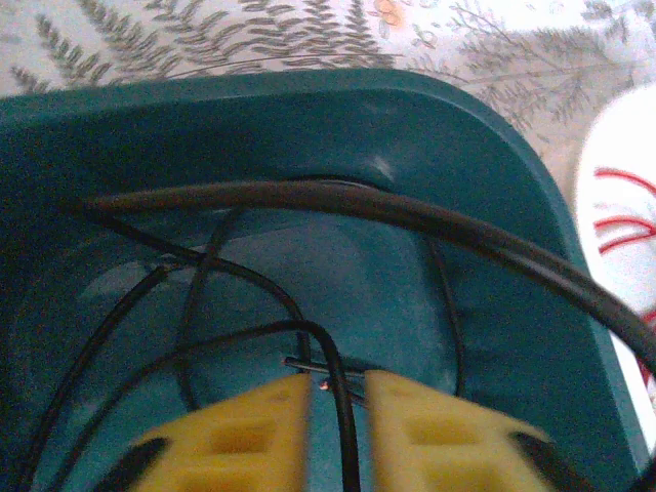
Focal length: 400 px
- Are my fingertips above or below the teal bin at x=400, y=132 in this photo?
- Below.
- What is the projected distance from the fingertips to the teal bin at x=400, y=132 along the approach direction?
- 44mm.
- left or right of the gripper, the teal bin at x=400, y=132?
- Right.
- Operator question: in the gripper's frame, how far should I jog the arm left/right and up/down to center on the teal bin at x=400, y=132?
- 17mm right, then 52mm up.
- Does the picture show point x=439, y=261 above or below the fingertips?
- Above.
